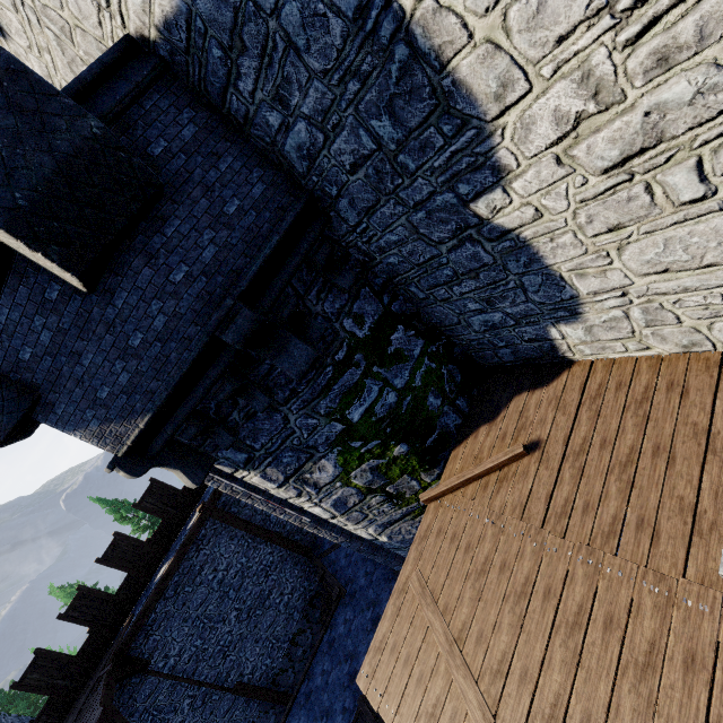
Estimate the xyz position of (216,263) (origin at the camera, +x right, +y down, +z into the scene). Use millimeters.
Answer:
(-1763, -1187, 4391)

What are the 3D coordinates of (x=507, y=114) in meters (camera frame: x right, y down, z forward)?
(1.21, -2.05, 3.00)

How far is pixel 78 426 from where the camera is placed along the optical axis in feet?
17.3

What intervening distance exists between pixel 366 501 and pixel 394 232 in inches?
199

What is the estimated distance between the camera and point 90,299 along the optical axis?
4.20m

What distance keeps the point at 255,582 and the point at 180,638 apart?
2.94m

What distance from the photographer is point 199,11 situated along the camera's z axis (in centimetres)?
348

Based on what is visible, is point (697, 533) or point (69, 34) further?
point (69, 34)

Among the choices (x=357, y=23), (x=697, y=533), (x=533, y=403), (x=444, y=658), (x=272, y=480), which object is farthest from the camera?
(x=272, y=480)

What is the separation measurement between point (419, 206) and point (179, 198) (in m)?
2.83

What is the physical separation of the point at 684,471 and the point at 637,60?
147 inches

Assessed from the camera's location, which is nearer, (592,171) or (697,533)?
(592,171)

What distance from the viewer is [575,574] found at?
13.0 feet

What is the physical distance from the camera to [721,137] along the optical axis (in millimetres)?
2498

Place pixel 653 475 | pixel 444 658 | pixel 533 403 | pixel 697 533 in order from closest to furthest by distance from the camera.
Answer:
pixel 697 533 < pixel 653 475 < pixel 444 658 < pixel 533 403

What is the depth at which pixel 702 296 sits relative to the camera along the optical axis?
142 inches

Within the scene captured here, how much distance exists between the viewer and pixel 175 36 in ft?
12.6

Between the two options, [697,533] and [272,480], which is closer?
[697,533]

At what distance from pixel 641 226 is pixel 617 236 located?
0.69ft

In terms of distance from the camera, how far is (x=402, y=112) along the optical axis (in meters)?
3.41

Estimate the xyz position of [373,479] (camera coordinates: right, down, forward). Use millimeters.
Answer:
(223, 2218, 6793)

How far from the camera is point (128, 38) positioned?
409 centimetres

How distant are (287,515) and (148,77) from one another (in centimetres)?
857
